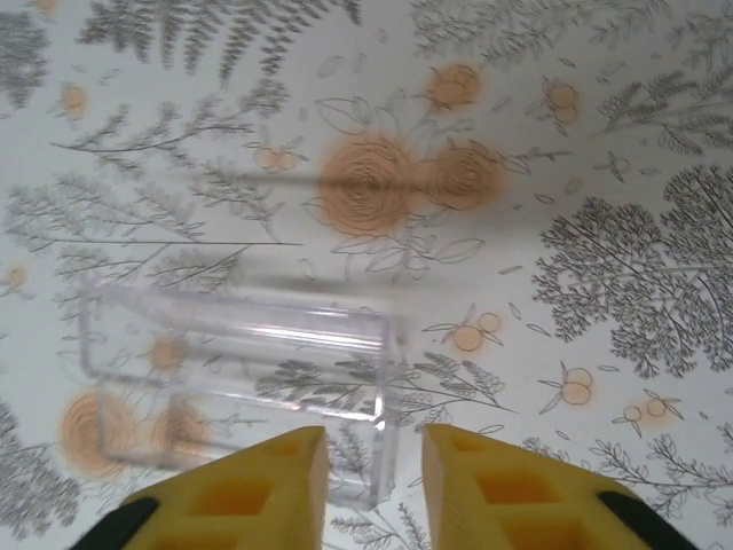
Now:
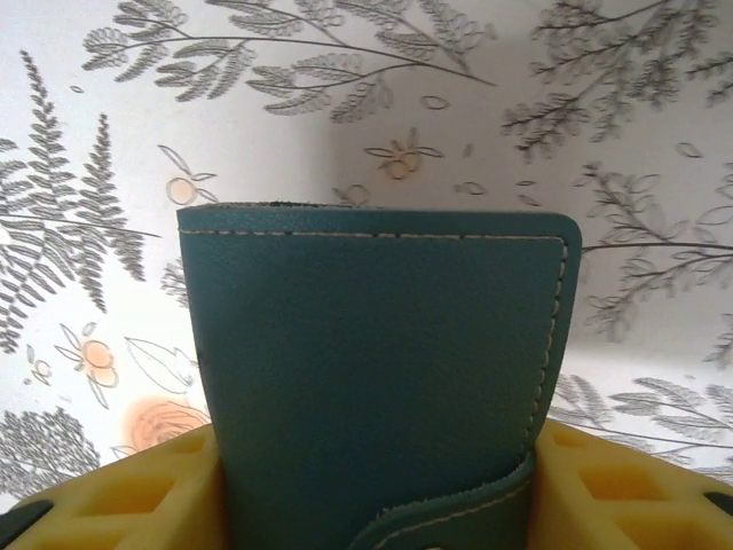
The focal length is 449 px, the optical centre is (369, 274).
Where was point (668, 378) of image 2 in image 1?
out of view
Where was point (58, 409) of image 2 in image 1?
out of view
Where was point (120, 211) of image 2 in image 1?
out of view
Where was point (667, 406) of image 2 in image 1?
out of view
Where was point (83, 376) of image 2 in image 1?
out of view
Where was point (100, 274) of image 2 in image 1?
out of view
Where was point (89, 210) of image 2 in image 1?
out of view
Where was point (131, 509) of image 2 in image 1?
on the gripper
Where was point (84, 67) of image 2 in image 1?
out of view
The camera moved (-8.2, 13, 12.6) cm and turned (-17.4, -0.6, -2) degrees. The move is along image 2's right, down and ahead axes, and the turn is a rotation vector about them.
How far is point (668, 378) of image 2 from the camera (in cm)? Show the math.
Same point in image 1: out of view, so can't triangulate
Depth ≈ 12.0 cm
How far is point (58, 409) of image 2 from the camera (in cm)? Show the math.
Same point in image 1: out of view, so can't triangulate
Depth ≈ 16.0 cm
